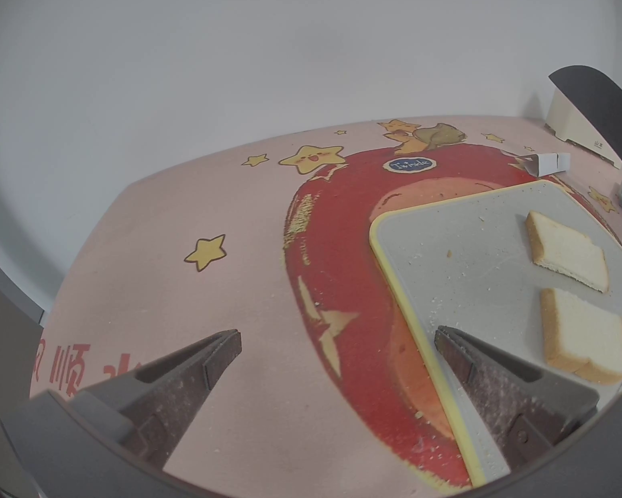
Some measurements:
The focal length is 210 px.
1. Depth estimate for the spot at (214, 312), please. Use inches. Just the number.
4.8
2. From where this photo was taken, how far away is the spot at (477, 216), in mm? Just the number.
135
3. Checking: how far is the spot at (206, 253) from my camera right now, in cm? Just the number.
15.7
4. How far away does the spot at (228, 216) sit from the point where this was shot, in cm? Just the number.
18.5
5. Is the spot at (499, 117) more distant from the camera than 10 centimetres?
Yes.
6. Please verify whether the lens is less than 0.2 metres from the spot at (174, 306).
Yes.
